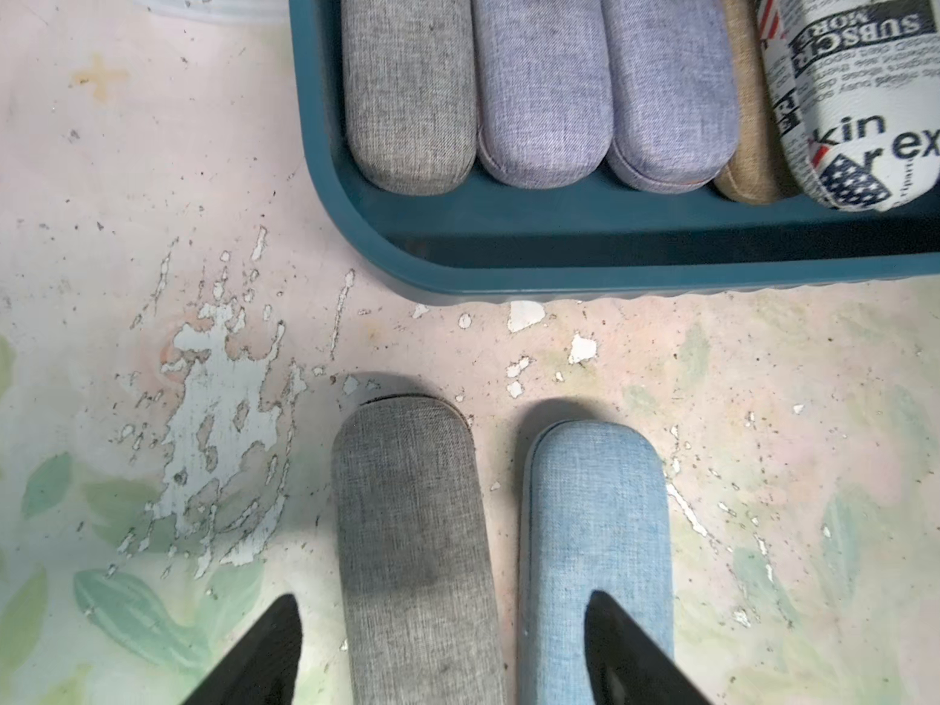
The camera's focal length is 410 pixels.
| the dark teal storage box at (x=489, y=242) left/right from fingers | right: 23mm |
| remaining TCP advance to the dark teal storage box | 147mm |
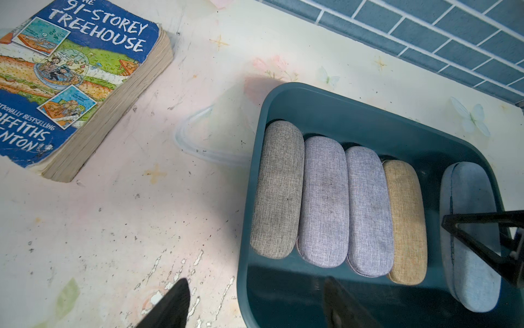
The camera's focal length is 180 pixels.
| the dark teal rounded plastic tub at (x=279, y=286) left/right from fingers | right: 27mm |
| remaining TCP advance to the book | 174mm |
